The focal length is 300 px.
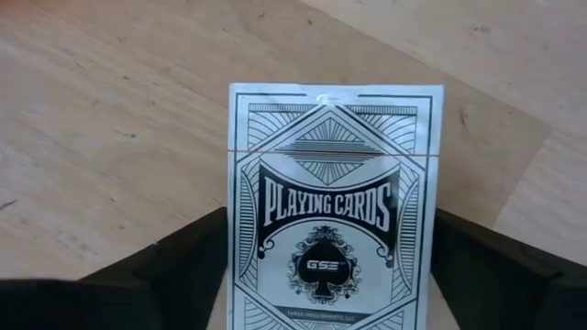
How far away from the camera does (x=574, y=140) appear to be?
0.09 meters

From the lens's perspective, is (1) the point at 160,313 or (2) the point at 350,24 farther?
(2) the point at 350,24

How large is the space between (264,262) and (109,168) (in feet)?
0.22

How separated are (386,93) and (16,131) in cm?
13.4

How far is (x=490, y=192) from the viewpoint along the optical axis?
3.63 inches

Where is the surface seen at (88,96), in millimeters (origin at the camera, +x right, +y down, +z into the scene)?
(-75, -25, 106)

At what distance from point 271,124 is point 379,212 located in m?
0.04

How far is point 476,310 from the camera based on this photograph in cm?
7.7

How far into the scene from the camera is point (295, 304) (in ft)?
0.30

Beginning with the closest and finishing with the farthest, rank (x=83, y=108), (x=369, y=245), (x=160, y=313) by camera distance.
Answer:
(x=160, y=313) → (x=369, y=245) → (x=83, y=108)

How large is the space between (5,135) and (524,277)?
0.17m

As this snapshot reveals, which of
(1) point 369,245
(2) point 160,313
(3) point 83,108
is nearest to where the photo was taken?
(2) point 160,313

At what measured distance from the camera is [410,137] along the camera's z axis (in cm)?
8.1

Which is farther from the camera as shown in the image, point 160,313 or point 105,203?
point 105,203

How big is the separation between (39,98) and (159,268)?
92 millimetres

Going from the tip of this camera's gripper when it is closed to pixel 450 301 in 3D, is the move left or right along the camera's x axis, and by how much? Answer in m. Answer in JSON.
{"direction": "right", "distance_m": 0.036}

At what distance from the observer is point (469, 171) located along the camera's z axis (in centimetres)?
9.2

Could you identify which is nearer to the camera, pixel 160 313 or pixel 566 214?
pixel 160 313

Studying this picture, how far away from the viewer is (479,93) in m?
0.09

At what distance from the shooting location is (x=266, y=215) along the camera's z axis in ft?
0.29

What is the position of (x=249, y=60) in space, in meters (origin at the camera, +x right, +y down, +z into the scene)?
(-0.015, -0.035, 0.097)

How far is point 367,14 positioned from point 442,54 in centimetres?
2.6

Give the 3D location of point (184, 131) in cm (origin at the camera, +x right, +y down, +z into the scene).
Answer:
(-3.8, -1.2, 10.2)

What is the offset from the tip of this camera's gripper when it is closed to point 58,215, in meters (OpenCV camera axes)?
(-0.101, 0.001, 0.003)

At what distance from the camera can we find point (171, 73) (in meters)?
0.10

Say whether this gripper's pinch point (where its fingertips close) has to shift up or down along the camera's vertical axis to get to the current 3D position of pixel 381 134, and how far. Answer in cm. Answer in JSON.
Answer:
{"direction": "up", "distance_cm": 2.7}

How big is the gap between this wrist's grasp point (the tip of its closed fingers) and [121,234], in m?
0.08
